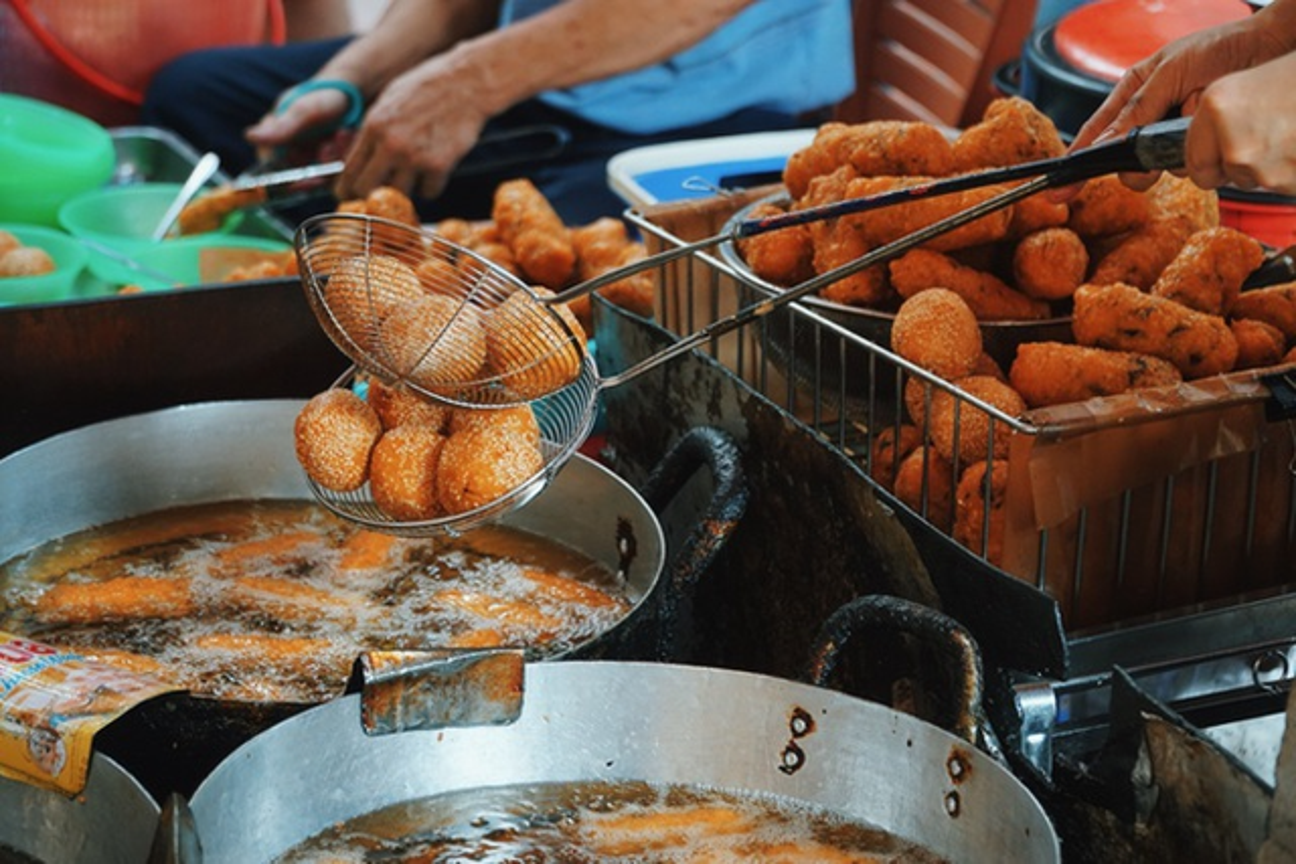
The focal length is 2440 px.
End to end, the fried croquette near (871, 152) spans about 9 cm.
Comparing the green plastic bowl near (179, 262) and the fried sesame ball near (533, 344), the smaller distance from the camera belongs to the fried sesame ball.
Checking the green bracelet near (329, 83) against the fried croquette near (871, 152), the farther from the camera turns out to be the green bracelet.
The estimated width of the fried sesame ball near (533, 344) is 5 cm.
